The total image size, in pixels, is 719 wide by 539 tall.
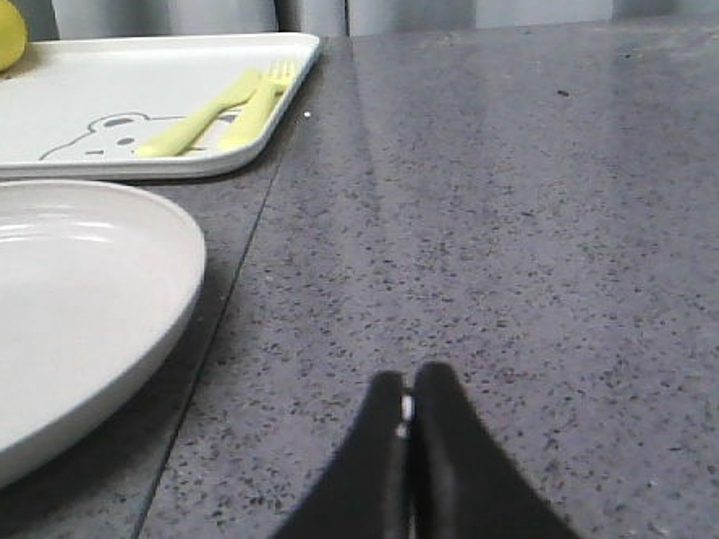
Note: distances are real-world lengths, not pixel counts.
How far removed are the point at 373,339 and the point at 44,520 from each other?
0.113 m

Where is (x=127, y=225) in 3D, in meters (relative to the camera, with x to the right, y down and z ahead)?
(-0.097, -0.019, 0.342)

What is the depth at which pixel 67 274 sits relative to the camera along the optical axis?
339 millimetres

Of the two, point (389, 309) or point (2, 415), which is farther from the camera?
point (389, 309)

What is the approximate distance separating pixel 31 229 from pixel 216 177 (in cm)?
10.0

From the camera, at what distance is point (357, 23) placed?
2.246 feet

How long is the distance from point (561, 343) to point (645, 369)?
0.095 ft

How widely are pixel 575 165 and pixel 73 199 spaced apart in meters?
0.241

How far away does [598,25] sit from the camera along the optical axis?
657mm

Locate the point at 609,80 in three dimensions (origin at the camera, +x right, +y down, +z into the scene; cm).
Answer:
(16.8, -12.7, 52.2)

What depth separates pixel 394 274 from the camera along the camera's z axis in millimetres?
321

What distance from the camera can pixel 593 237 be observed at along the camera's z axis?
1.098 ft

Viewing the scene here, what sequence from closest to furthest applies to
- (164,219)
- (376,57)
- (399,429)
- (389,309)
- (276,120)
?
(399,429) < (389,309) < (164,219) < (276,120) < (376,57)

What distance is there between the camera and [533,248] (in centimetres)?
32.9

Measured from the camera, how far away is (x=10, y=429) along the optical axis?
257 mm

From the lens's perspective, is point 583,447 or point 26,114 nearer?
point 583,447

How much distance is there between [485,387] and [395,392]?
154mm

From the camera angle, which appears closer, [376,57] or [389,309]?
[389,309]

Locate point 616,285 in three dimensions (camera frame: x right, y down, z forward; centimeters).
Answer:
(9.7, 0.6, 29.9)

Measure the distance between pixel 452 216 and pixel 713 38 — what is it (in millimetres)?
363

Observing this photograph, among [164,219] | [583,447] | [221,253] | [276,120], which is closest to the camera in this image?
[583,447]

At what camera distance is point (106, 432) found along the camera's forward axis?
0.827ft

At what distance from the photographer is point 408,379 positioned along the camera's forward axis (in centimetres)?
26.2
